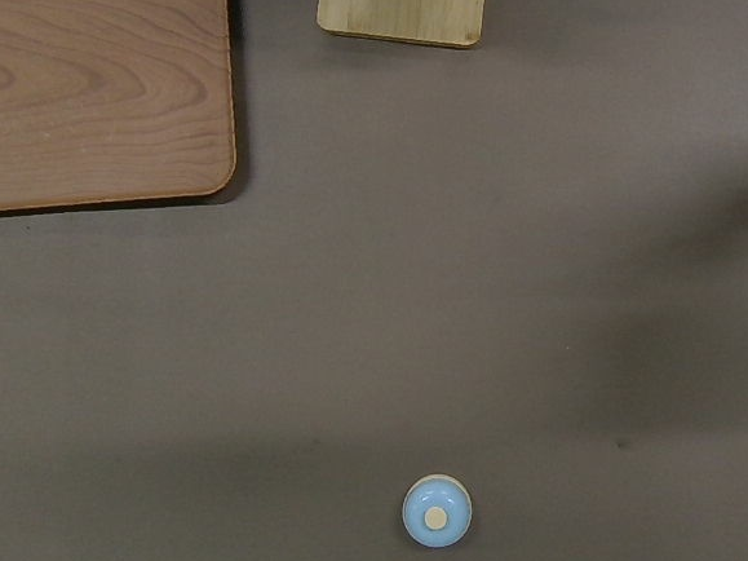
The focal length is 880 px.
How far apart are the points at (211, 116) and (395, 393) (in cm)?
31.9
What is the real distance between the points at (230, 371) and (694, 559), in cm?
47.1
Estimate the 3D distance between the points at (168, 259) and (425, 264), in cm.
24.7
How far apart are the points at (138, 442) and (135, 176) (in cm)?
25.3
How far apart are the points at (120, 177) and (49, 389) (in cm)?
21.1
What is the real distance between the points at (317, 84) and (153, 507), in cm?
43.1
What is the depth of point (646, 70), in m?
0.873
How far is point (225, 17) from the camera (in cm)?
86.1
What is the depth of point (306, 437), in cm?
83.9
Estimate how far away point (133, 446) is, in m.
0.836
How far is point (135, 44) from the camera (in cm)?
85.9
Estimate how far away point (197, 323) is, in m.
0.846
